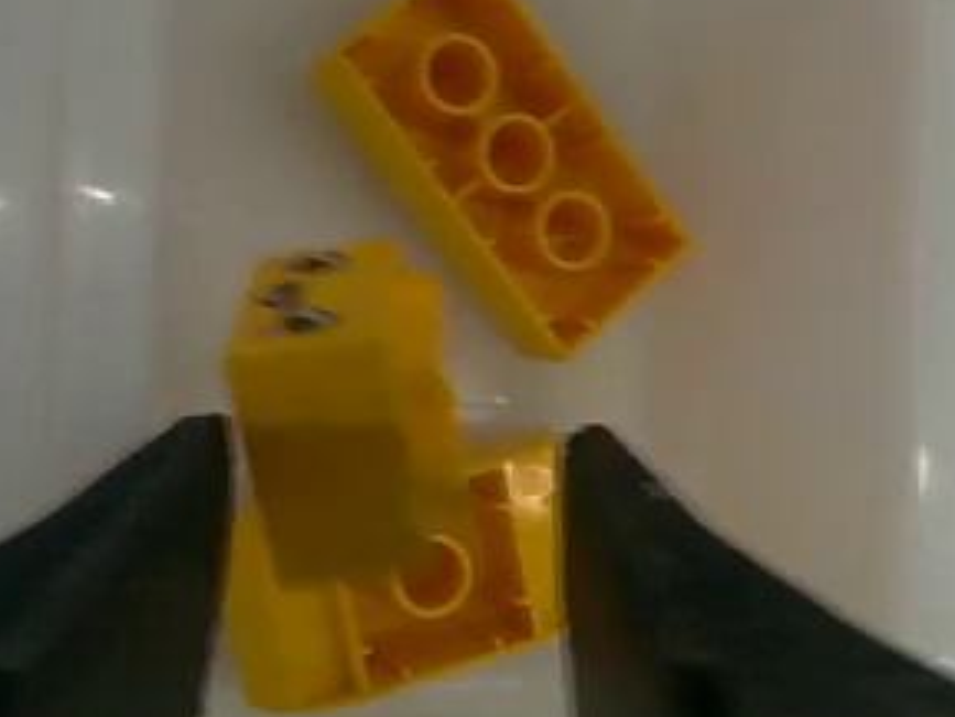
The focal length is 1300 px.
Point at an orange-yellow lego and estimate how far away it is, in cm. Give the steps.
Position in the image: (454, 87)
Opposite edges: (392, 8), (618, 309)
Apparent size = sqrt((618 - 392)^2 + (309 - 8)^2) = 376 px
True size: about 6.2 cm
Depth = focal length * true size / apparent size = 1300 * 6.2 / 376 = 21.4 cm
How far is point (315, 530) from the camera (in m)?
0.141
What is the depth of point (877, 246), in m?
0.178
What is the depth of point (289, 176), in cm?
22.1
